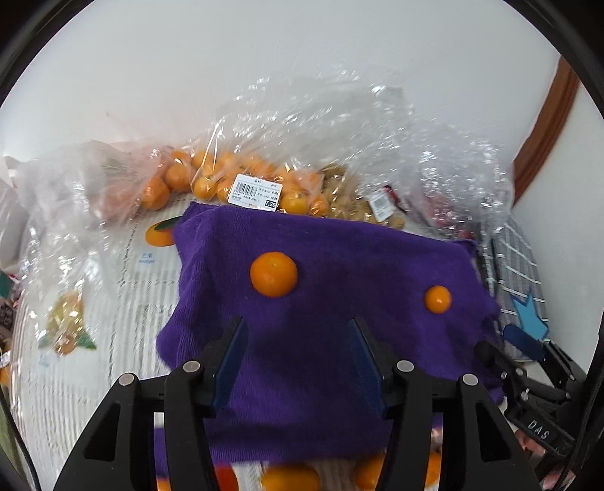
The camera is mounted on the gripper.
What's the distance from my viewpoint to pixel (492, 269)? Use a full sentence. From the lens, pixel (492, 269) is about 11 inches away.
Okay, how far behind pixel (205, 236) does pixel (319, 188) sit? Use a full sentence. The front-to-back separation from pixel (205, 236) back to pixel (319, 188) is 3 inches.
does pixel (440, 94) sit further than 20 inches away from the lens No
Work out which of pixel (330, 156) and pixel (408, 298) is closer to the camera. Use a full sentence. Between pixel (330, 156) and pixel (408, 298), the lens is nearest to pixel (408, 298).
